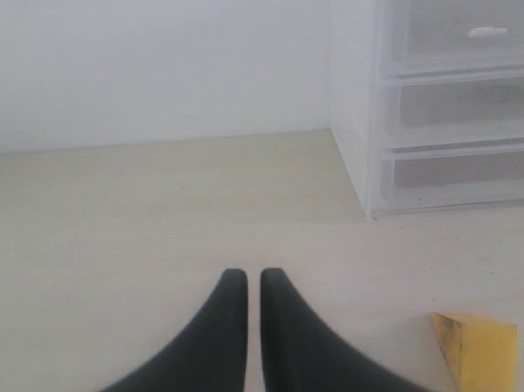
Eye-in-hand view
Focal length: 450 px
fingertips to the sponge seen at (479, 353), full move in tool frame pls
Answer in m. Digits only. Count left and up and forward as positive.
(-0.140, -0.119, 0.130)
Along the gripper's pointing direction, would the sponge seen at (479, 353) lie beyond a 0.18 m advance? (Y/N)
N
